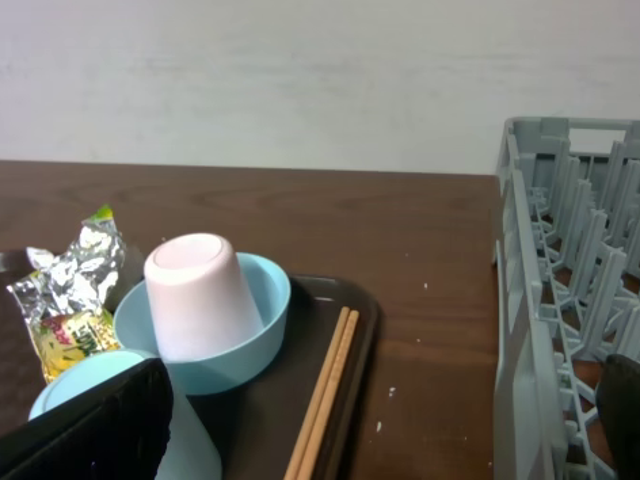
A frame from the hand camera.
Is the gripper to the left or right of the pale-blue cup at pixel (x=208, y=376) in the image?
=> Right.
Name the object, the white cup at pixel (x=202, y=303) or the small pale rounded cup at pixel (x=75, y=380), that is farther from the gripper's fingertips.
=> The white cup.
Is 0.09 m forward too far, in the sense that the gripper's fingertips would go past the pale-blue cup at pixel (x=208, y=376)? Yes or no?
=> No.
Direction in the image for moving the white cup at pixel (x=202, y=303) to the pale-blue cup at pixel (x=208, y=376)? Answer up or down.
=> Down.
